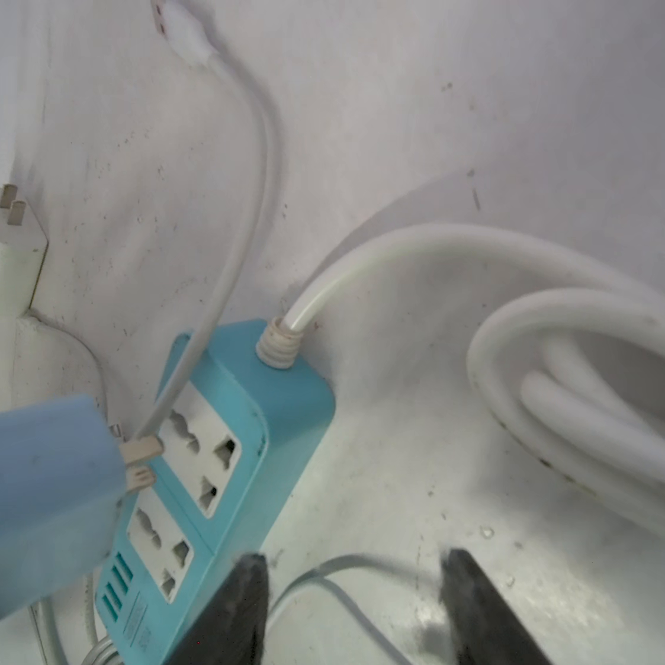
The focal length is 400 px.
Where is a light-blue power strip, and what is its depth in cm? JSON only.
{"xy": [273, 405], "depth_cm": 11.7}
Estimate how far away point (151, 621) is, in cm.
15.1
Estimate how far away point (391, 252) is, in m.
0.11
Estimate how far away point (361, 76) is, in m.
0.11
